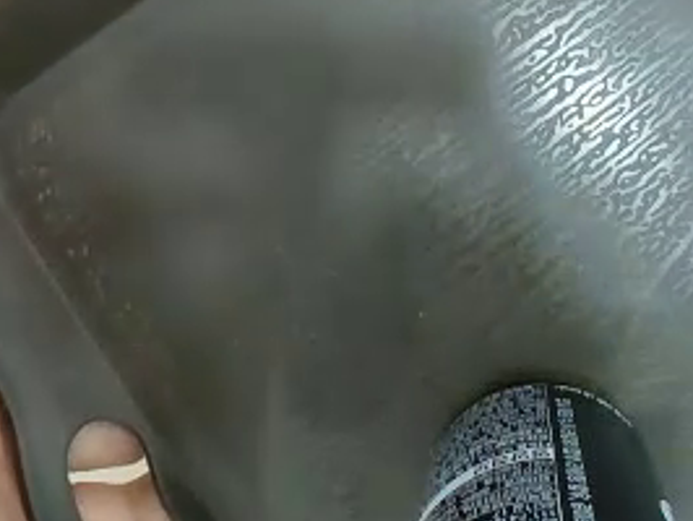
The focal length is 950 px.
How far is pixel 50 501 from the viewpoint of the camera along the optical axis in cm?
22.4

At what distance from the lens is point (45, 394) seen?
238 millimetres

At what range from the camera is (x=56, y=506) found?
0.737 feet

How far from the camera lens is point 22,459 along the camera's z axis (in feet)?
0.73

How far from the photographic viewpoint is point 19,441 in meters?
0.22
